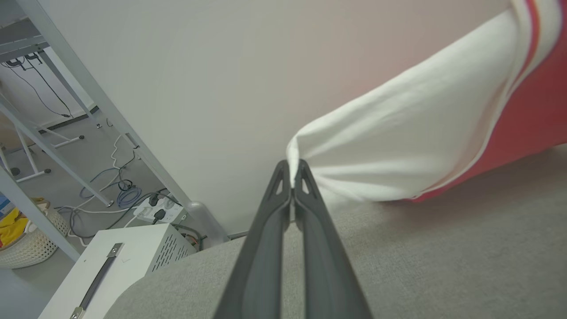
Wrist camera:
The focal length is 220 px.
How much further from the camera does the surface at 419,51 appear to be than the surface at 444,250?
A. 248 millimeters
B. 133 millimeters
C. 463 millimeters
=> B
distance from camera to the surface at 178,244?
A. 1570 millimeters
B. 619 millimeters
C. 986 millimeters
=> B
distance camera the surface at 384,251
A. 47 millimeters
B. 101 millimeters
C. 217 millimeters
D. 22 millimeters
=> C
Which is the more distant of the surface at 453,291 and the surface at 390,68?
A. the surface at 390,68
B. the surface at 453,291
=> A
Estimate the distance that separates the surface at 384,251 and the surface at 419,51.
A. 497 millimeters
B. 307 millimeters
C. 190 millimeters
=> B
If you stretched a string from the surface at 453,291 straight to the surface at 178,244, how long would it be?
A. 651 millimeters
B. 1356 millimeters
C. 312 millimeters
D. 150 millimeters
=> A
